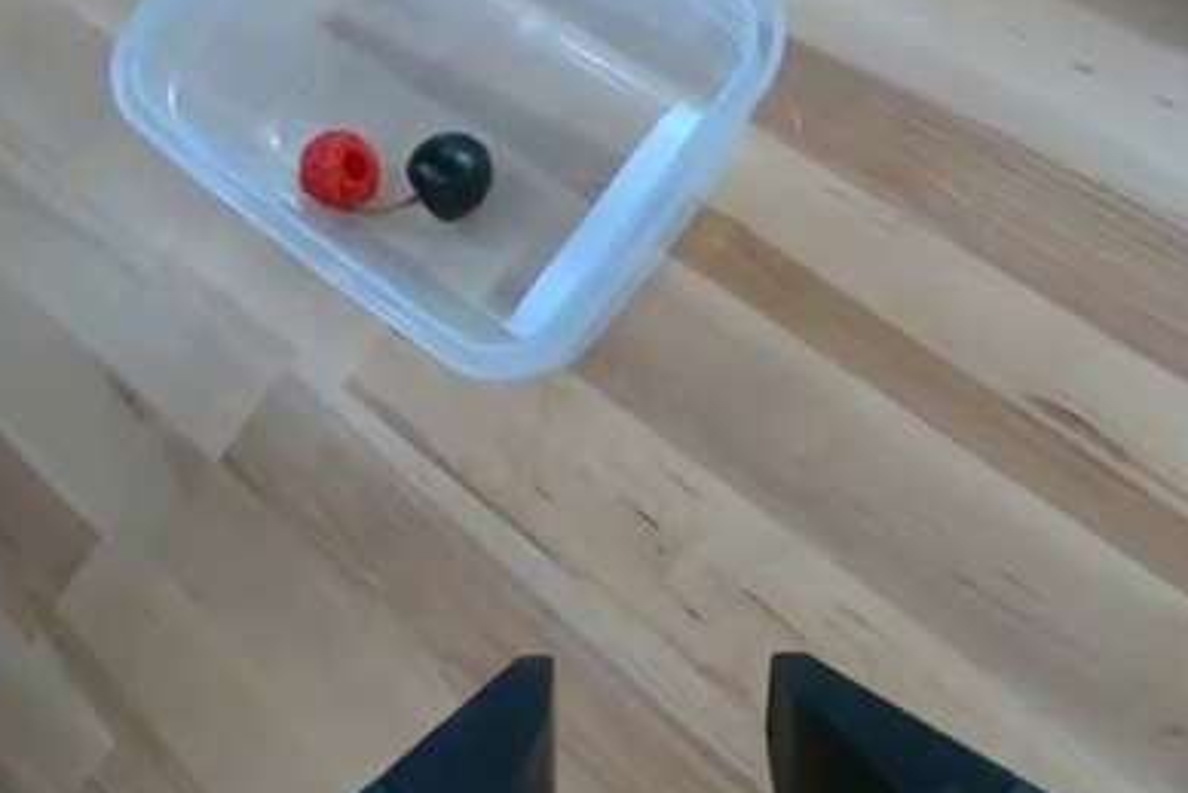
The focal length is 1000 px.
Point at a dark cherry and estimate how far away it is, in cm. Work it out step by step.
Position in the image: (448, 169)
Edge pixels: (450, 133), (450, 218)
Apparent span = 218 - 133 = 85 px
Actual span ~ 2.4 cm
Distance from the camera = focal length * actual span / apparent span = 1000 * 2.4 / 85 = 28.2 cm
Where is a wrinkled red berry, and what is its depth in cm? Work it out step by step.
Position in the image: (338, 157)
Edge pixels: (341, 130), (341, 209)
Apparent span = 209 - 130 = 79 px
Actual span ~ 2.4 cm
Distance from the camera = focal length * actual span / apparent span = 1000 * 2.4 / 79 = 30.4 cm
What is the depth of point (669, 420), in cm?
28.0
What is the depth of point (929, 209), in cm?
27.0
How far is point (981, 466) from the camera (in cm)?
25.5
